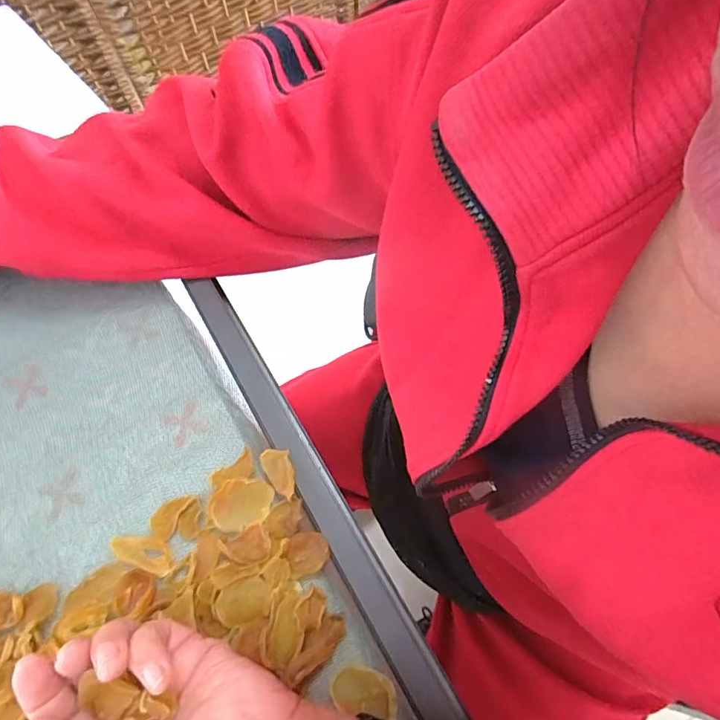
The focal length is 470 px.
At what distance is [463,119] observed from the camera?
17.8 centimetres

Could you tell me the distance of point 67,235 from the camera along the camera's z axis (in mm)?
314

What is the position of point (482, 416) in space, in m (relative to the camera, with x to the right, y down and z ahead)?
(0.057, 0.026, 0.217)

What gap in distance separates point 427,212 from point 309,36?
15.7cm

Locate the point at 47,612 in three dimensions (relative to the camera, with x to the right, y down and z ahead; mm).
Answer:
(-174, 141, 260)

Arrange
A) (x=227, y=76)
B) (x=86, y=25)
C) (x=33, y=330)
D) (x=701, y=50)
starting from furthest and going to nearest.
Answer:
1. (x=86, y=25)
2. (x=33, y=330)
3. (x=227, y=76)
4. (x=701, y=50)

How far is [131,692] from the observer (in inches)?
7.85

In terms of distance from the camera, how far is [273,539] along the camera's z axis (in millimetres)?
273

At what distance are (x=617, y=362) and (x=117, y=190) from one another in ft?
1.029

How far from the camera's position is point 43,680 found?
19.8 cm

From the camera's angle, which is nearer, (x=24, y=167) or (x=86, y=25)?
(x=24, y=167)

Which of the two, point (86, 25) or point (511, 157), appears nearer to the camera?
point (511, 157)

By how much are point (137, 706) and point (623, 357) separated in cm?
26.1

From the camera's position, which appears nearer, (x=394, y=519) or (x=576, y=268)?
(x=576, y=268)

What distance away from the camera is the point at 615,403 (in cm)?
22.6

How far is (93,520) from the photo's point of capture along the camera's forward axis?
0.289 m

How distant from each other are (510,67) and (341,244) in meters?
0.195

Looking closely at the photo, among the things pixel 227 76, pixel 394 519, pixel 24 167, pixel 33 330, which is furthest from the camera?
pixel 394 519

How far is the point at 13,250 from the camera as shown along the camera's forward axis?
316 mm

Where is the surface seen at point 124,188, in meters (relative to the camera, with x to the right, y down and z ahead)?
(-0.154, -0.112, 0.307)

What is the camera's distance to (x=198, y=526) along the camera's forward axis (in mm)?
280

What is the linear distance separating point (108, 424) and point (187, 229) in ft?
0.466

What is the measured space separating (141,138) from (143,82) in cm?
66.4
